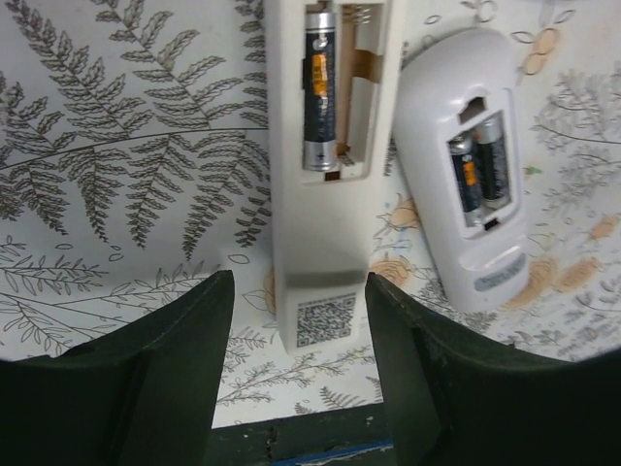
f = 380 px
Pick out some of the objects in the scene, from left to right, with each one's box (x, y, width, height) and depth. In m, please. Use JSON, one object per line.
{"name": "black AAA battery", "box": [304, 12, 33, 160], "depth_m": 0.100}
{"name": "black AAA battery", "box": [448, 132, 34, 94], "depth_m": 0.131}
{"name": "black AAA battery", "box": [475, 113, 35, 96], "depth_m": 0.136}

